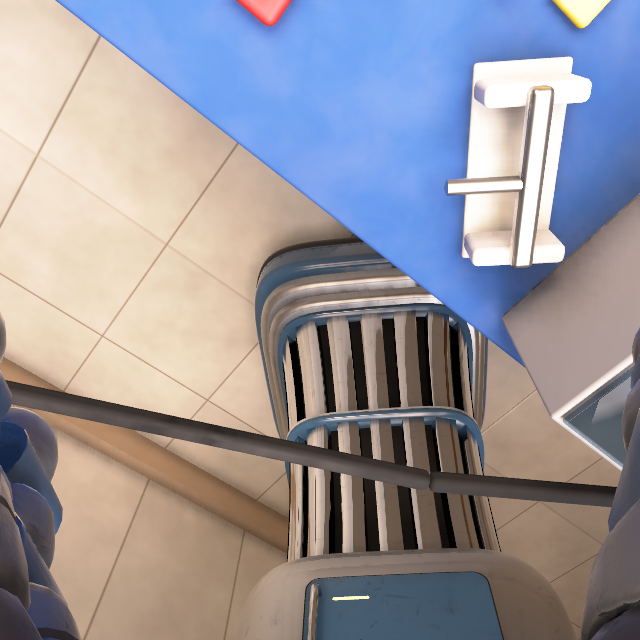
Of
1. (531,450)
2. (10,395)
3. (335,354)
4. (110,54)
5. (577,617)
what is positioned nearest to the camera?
(10,395)

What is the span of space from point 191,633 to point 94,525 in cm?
32.1

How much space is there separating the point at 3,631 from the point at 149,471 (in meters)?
1.480

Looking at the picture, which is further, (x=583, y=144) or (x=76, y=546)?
(x=76, y=546)

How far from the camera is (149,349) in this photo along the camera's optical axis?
133.3cm

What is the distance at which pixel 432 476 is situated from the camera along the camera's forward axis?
48.2 centimetres

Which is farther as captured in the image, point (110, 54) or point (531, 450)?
point (531, 450)

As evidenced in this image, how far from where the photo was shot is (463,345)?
3.216ft

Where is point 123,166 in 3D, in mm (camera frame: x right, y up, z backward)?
(-395, 309, -1116)

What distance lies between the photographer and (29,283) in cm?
125.5

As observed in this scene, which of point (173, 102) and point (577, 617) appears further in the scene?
point (577, 617)

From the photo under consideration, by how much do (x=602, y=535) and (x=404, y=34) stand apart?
5.491ft

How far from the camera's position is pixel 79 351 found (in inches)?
52.86

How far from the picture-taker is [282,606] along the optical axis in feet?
1.825

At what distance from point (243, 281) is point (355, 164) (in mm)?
879

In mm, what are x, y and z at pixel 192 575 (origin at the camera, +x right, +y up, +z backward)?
(-304, -609, -1321)

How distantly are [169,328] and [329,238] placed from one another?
438 millimetres

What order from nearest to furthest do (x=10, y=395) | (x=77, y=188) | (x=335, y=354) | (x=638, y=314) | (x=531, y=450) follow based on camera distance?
(x=10, y=395) → (x=638, y=314) → (x=335, y=354) → (x=77, y=188) → (x=531, y=450)

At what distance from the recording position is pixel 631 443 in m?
0.081

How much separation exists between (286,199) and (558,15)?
838 millimetres

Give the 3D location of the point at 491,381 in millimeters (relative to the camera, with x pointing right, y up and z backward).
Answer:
(416, -149, -1345)

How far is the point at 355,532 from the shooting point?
669 millimetres

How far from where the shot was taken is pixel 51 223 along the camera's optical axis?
1.182m
